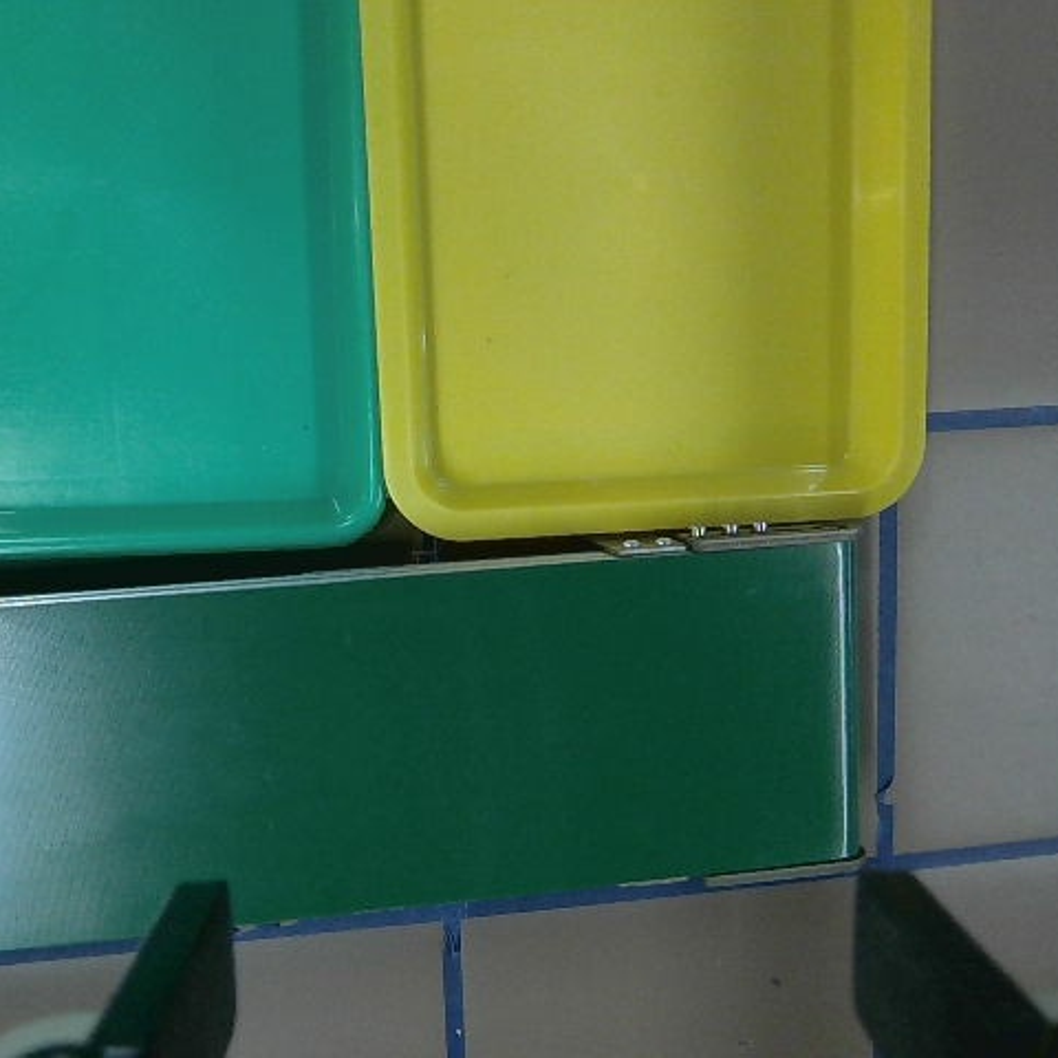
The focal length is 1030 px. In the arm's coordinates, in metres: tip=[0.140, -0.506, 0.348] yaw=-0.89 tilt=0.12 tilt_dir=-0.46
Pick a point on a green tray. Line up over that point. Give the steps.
Green tray: pixel (82, 214)
Spot straight below the gripper: (419, 626)
Gap right in the image: about -0.145 m
Gap up in the image: about 0.186 m
Image right, in the arm's axes = (cos(yaw), sin(yaw)) = (cos(-0.89), sin(-0.89)) = (0.629, -0.777)
Image up, in the arm's axes = (-sin(yaw), cos(yaw)) = (0.777, 0.629)
Move = gap right * image right + gap up * image up = -0.145 * (0.629, -0.777) + 0.186 * (0.777, 0.629) = (0.053, 0.230) m
Goal = tip + move = (0.140, -0.506) + (0.053, 0.230) = (0.193, -0.276) m
Length of the move = sqrt(0.053^2 + 0.230^2) = 0.236 m
Already lined up (within 0.02 m)? 0.236 >= 0.02, so no
